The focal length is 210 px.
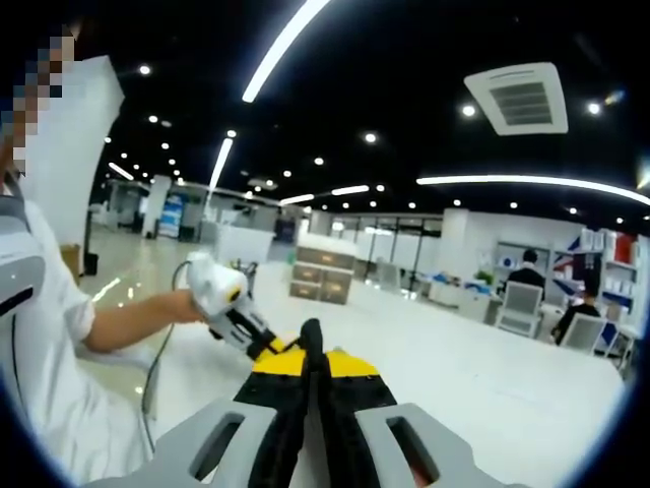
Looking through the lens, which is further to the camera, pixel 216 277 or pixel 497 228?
pixel 497 228

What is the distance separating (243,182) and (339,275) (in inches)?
213.98

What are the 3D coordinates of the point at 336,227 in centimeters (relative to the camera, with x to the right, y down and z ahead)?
(42.4, -63.5, 554.0)

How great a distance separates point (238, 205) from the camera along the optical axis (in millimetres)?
5662

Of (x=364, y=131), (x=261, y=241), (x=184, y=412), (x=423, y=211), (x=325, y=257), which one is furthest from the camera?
(x=423, y=211)

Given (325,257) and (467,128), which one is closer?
(325,257)

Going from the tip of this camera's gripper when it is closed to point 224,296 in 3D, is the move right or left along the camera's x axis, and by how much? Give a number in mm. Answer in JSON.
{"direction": "left", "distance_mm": 136}

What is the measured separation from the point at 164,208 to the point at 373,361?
7259 mm

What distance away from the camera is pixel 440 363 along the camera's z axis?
0.415m

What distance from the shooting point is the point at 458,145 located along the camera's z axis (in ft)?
8.128

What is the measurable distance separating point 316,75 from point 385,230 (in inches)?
170.25

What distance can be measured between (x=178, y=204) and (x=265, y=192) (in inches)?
115.01

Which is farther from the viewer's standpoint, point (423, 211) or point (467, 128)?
point (423, 211)

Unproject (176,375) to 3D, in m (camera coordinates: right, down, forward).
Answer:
(-0.219, 0.189, 0.233)

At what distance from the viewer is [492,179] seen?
8.324 ft

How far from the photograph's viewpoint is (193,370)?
264 mm

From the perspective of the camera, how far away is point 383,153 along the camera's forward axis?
3479mm

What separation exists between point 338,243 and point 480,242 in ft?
16.457

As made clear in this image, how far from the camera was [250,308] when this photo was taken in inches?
12.65

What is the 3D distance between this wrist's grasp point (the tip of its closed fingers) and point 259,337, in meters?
0.205

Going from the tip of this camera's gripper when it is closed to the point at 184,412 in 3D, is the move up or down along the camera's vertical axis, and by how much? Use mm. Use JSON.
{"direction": "down", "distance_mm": 146}

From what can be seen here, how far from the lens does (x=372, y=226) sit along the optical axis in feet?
18.545

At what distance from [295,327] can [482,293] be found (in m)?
2.654

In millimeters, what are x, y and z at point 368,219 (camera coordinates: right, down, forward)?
(1297, -886, 5696)

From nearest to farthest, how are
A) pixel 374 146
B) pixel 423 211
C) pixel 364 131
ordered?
pixel 364 131
pixel 374 146
pixel 423 211

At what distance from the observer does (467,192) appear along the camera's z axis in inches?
161.00

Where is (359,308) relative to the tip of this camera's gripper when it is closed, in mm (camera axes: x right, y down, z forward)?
(144, 172, 706)
